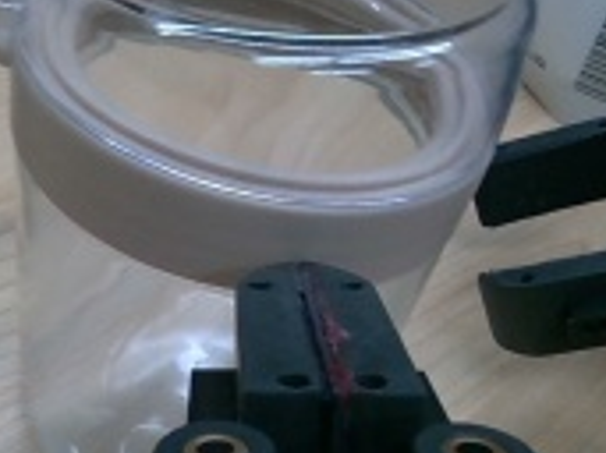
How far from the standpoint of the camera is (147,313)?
0.106 metres

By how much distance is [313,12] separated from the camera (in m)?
0.141

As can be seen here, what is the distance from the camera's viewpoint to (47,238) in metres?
0.122

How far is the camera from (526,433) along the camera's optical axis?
203mm

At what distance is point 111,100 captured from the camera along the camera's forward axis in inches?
4.15

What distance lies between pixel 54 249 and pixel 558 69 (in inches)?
10.12

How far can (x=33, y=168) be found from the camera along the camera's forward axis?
114 millimetres

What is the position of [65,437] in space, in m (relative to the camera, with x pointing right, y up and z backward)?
(-0.049, -0.043, -0.152)

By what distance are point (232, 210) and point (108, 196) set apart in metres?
0.018

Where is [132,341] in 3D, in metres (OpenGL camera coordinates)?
(-0.026, -0.017, -0.113)

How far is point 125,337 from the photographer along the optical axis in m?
0.113

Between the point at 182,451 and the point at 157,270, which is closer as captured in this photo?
the point at 182,451

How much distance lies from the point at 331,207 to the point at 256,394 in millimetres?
33

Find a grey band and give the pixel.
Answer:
[182,196]

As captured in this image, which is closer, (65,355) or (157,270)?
(157,270)

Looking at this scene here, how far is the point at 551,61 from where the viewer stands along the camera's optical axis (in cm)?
32.7

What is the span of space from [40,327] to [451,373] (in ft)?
0.384

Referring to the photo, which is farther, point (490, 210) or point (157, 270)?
point (490, 210)
